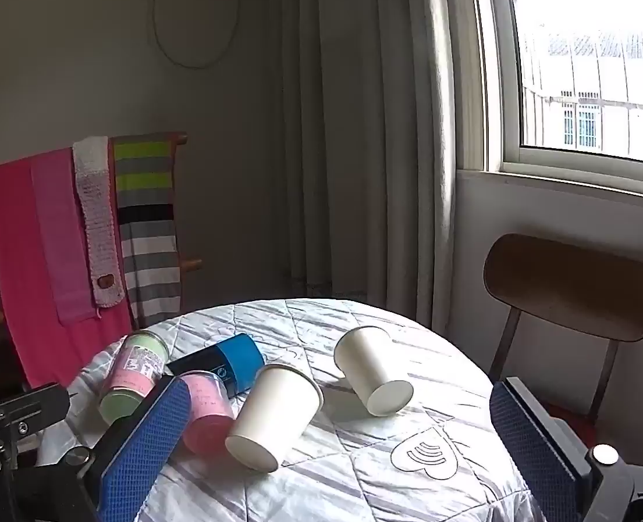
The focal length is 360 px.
The point at (510, 492) and the point at (105, 263) differ in depth, and the closer of them is the point at (510, 492).
Seen from the camera, of the point at (101, 103) and the point at (259, 257) the further one is the point at (259, 257).
The depth of the point at (426, 147) is 89 cm.
